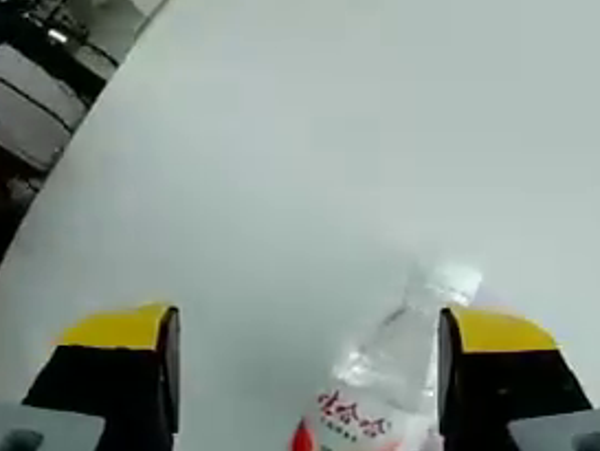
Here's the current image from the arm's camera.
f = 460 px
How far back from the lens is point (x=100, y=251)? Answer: Its depth is about 357 mm.
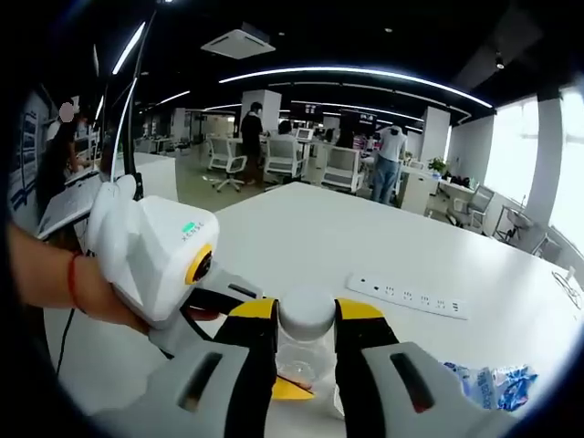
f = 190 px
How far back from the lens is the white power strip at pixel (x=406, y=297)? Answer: Its depth is about 314 mm.
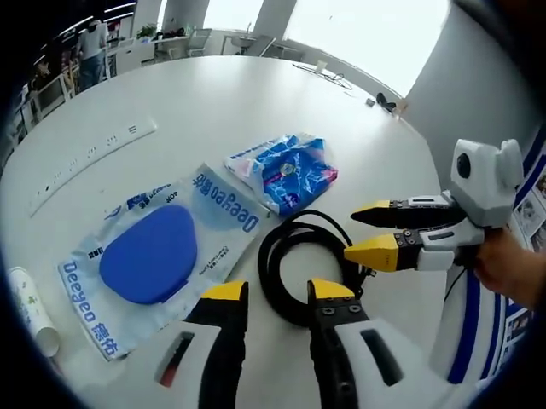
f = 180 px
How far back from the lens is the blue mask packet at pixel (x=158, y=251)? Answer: Its depth is about 124 mm.
